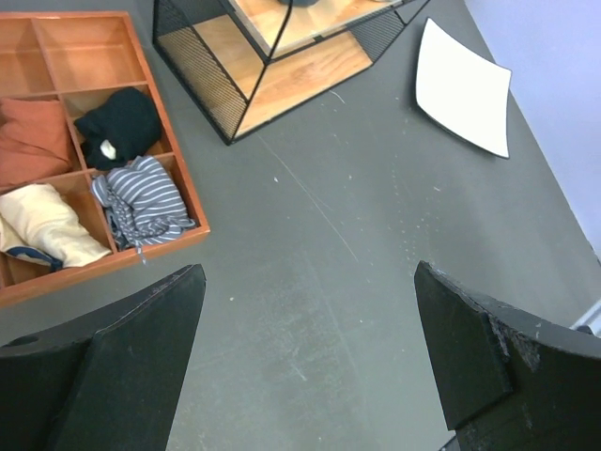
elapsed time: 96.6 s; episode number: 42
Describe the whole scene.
Two dark gripper fingers reach in over a scuffed grey surface. On the left is an orange-brown divided tray with bundles of fabric in some of its compartments, and at the top is a black mesh rack with wooden shelves. A curved white sheet lies at the upper right, near a pale wall.
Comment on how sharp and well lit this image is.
The image is fairly sharp and evenly lit, with soft shadows.
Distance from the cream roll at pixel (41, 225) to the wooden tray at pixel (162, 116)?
15.5 cm.
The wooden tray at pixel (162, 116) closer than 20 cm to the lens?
No.
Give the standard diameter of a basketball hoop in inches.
18 inches
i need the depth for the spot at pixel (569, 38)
69.7 cm.
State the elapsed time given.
The elapsed time is 96.6 s.
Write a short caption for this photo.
Gripper above folded clothes and a rack
